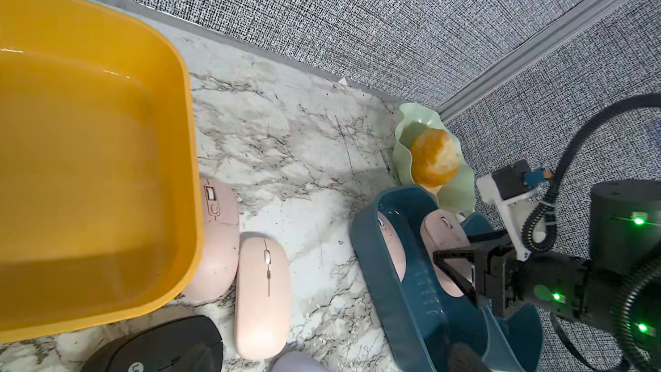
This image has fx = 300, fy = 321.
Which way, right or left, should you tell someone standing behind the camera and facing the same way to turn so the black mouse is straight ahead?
left
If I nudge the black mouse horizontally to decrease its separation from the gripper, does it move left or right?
right
